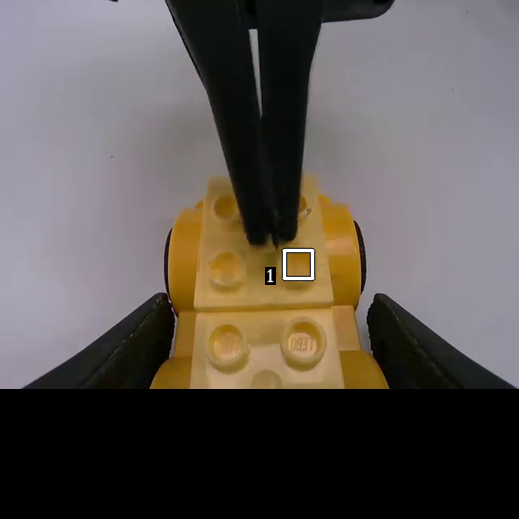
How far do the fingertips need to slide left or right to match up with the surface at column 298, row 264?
7 mm right
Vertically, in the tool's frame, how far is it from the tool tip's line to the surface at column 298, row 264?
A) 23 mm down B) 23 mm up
B) 23 mm up
